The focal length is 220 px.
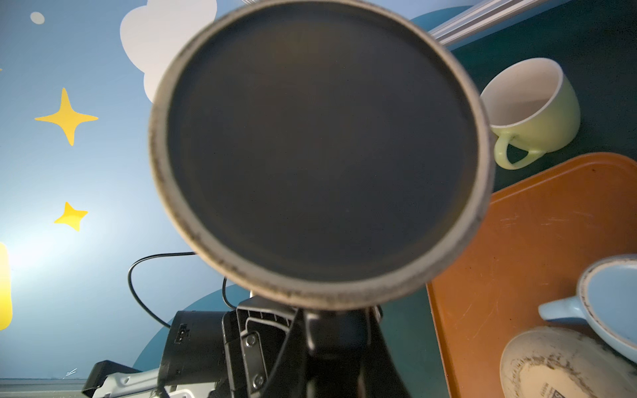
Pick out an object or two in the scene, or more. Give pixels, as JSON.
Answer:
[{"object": "pale green cup", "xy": [538, 110]}]

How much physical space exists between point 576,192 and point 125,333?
3.131 ft

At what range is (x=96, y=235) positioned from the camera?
1.771ft

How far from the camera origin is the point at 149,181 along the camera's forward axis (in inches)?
22.33

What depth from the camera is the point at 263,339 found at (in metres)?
0.154

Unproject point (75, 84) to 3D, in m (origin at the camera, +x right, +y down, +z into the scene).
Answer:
(-0.539, -0.197, 0.490)

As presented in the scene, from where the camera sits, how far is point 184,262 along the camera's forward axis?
62.1cm

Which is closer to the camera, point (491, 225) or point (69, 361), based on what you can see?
point (491, 225)

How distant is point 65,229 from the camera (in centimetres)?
51.6

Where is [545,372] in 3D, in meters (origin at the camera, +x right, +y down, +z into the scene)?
(0.186, 0.149, 0.186)

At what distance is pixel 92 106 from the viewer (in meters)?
0.506

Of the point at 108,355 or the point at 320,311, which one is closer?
the point at 320,311

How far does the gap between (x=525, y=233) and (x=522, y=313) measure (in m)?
0.093

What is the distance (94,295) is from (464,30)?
0.984m

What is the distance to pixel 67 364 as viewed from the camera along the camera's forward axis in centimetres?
55.1

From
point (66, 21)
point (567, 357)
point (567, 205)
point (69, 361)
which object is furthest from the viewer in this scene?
point (69, 361)

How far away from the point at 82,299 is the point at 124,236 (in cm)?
16.5

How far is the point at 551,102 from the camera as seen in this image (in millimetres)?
234
